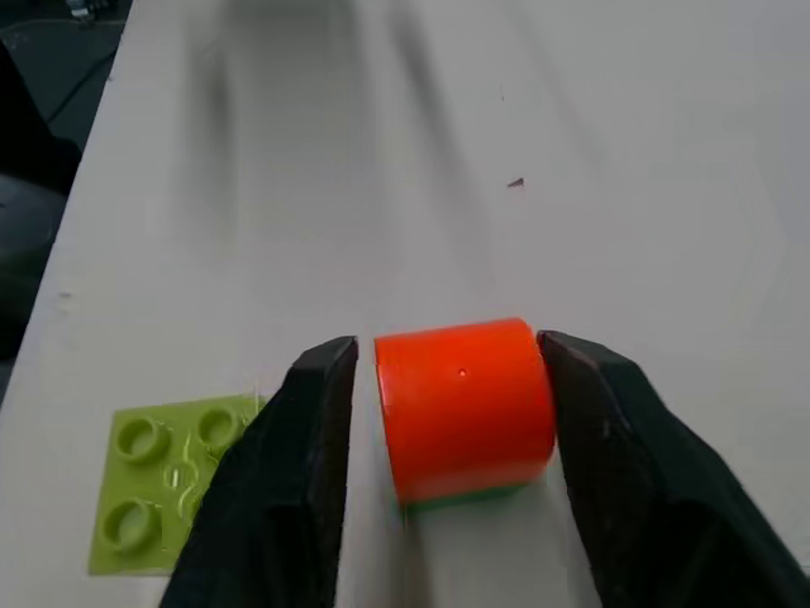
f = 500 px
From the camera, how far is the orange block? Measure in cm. 9.3cm
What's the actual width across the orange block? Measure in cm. 3.1cm
